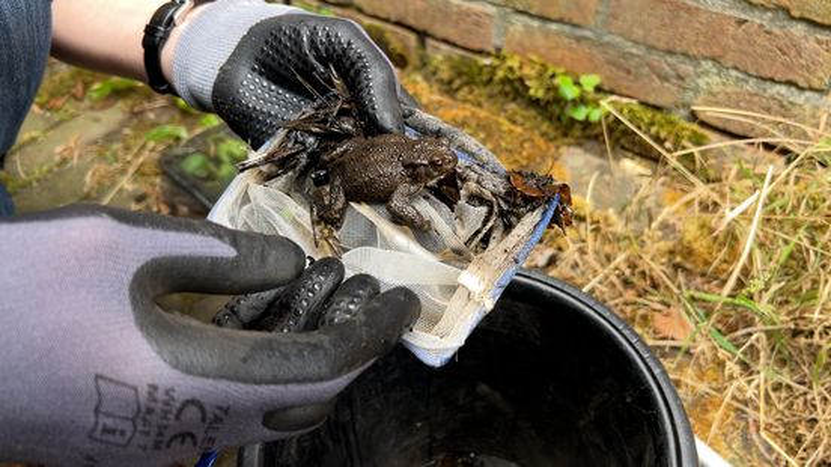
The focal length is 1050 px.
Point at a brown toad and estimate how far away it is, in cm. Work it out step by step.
Position in the image: (383, 175)
Edges: (313, 193), (455, 157)
Apparent size = √((455 − 313)² + (193 − 157)²) = 146 px
Actual size ≈ 8.6 cm
Depth = focal length × actual size / apparent size = 1050 × 8.6 / 146 = 61.8 cm
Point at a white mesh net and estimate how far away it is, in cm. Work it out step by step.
Position in the image: (401, 253)
Edges: (220, 199), (506, 283)
Apparent size = √((506 − 220)² + (283 − 199)²) = 298 px
Actual size ≈ 16.9 cm
Depth = focal length × actual size / apparent size = 1050 × 16.9 / 298 = 59.5 cm
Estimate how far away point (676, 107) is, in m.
0.843
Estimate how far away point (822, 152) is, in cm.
76.1
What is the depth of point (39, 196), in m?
0.912
